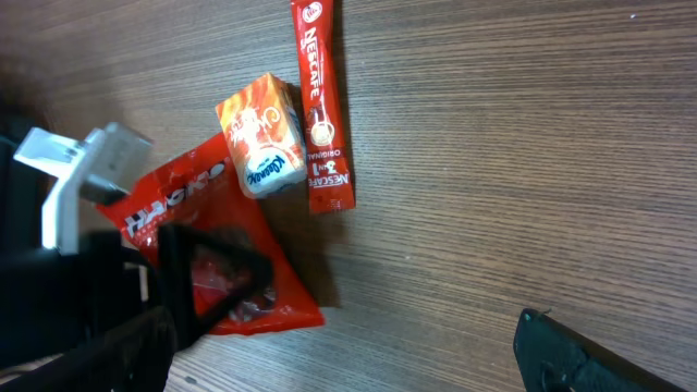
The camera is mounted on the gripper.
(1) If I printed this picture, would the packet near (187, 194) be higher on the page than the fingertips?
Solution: Yes
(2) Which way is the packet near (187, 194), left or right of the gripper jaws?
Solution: Left
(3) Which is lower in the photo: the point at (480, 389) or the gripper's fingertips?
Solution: The point at (480, 389)
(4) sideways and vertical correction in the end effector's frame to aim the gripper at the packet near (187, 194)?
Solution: 12.2 centimetres to the left, 4.0 centimetres down
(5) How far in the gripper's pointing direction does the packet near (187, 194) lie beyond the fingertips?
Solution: 17.3 centimetres
